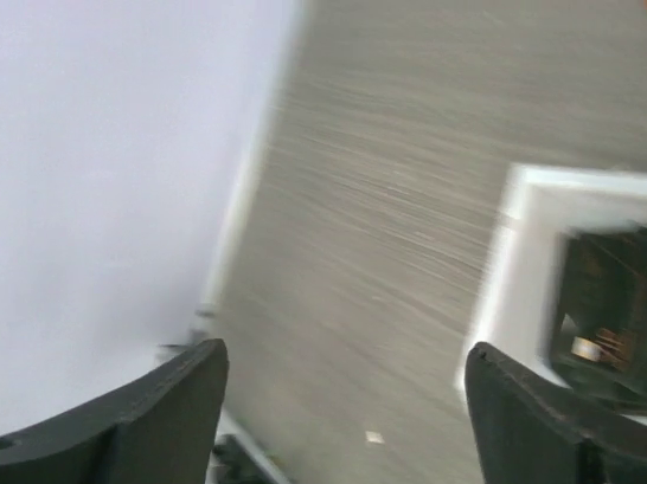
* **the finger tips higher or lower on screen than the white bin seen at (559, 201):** lower
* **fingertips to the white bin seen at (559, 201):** 0.216 meters
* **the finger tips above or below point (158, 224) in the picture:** below
